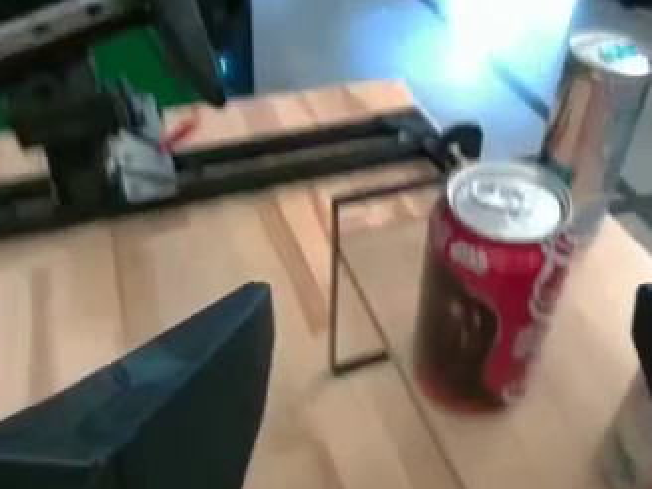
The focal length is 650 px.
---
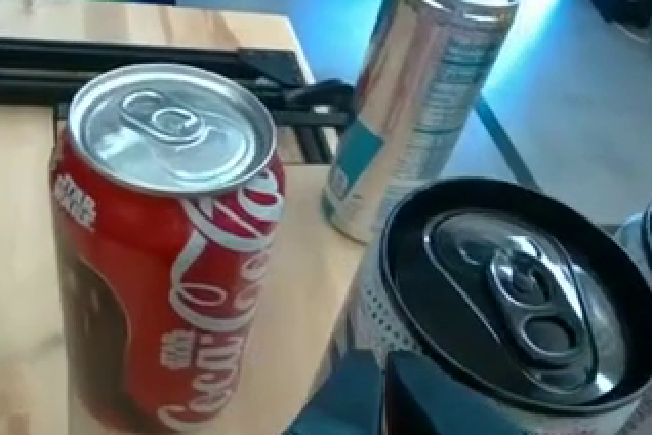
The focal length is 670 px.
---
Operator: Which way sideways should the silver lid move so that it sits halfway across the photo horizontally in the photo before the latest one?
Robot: left
